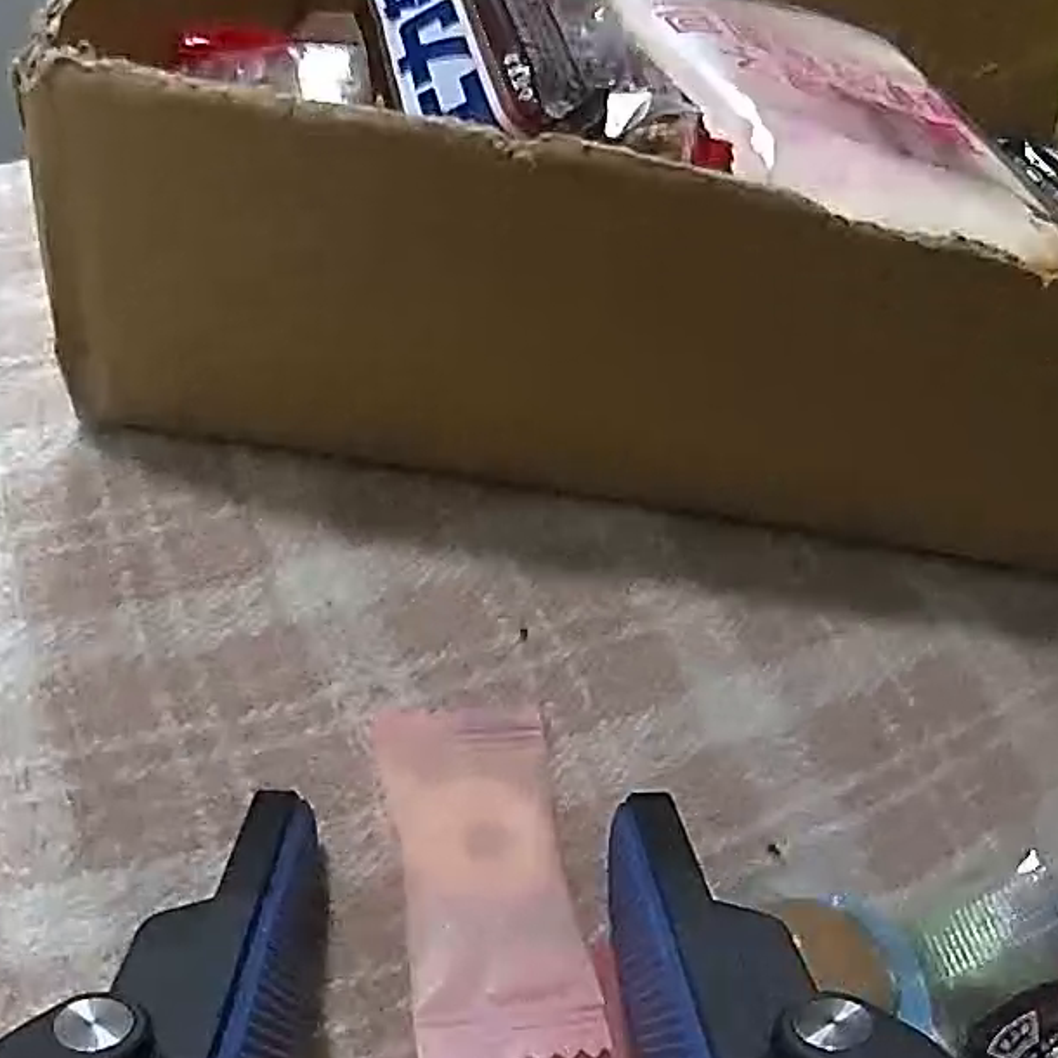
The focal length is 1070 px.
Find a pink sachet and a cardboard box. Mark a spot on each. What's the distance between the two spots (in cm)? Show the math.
Pink sachet: pixel (498, 965), depth ~ 11.5 cm
Cardboard box: pixel (566, 314), depth ~ 13.5 cm
Offset in the image plane ~ 7.8 cm
Depth offset = 13.5 - 11.5 = 2.0 cm
Distance = sqrt(offset in the image plane**2 + depth offset**2) = sqrt(7.8**2 + 2.0**2) = 8.1 cm
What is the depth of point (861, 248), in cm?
11.9
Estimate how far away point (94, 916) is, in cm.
11.7
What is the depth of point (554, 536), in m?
0.165
